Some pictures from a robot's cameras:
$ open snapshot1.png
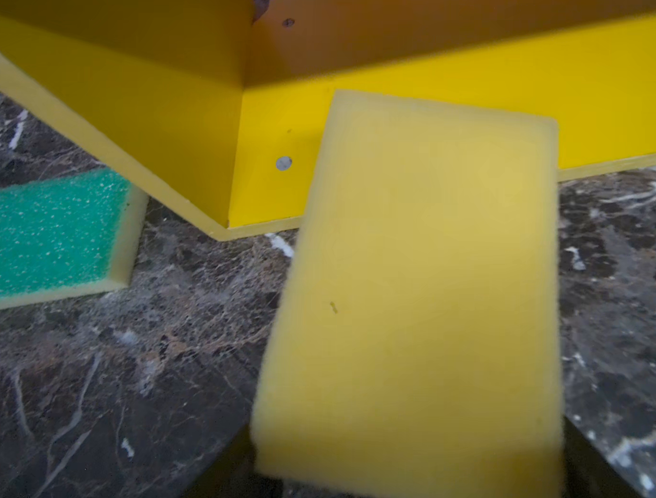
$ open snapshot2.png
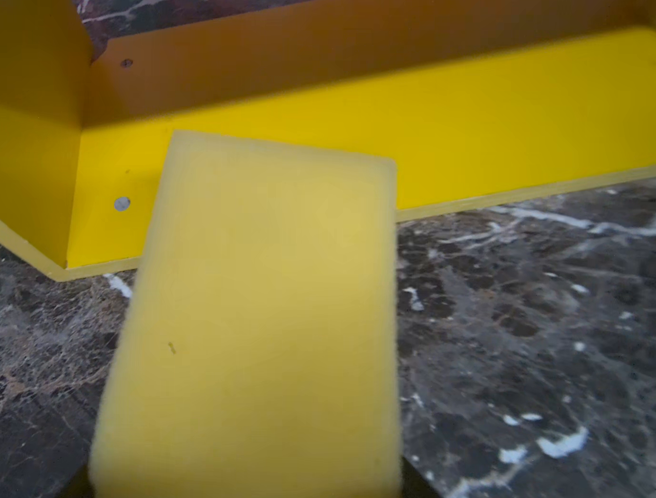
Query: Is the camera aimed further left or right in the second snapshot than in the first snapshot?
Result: right
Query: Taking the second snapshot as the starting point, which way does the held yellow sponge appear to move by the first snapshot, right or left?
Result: right
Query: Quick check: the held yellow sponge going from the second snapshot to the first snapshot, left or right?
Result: right
